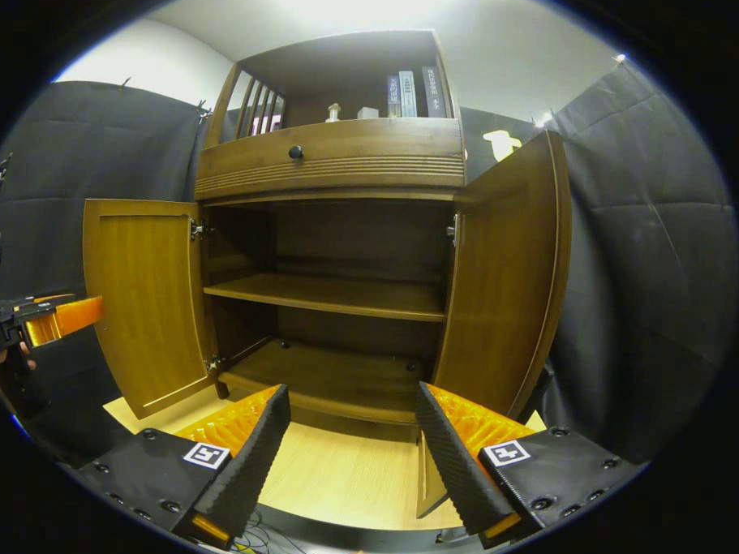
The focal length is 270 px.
What's the depth to point x=227, y=216?
(1) 116.8 cm
(2) 56.4 cm
-> 2
Of the two, point x=275, y=157 and point x=433, y=243, which one is farther back?
(1) point x=433, y=243
(2) point x=275, y=157
-> 1
Quick one: depth of point x=210, y=160?
(1) 42.9 cm
(2) 27.5 cm
-> 1
Compared to point x=500, y=273, how much farther from the lens is point x=387, y=358?
(1) 53.5 cm
(2) 157.7 cm
(3) 91.9 cm
-> 1
what is distance between point x=500, y=273 and point x=433, y=243
(1) 25.7 cm
(2) 49.4 cm
-> 2
Guess how far point x=448, y=326 is from the lens.
(1) 37.6 cm
(2) 67.4 cm
(3) 120.7 cm
-> 1
